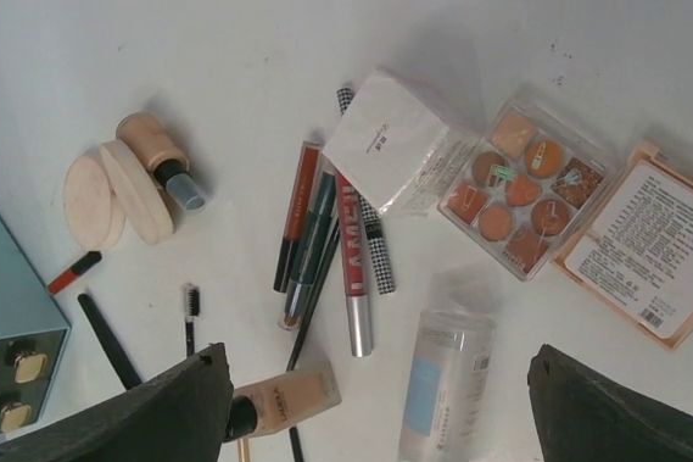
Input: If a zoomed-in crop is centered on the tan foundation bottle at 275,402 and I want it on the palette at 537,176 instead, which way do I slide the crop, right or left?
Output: Right
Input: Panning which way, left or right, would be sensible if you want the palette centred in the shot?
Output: Right
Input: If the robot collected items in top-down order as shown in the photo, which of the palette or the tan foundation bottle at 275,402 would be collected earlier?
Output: The palette
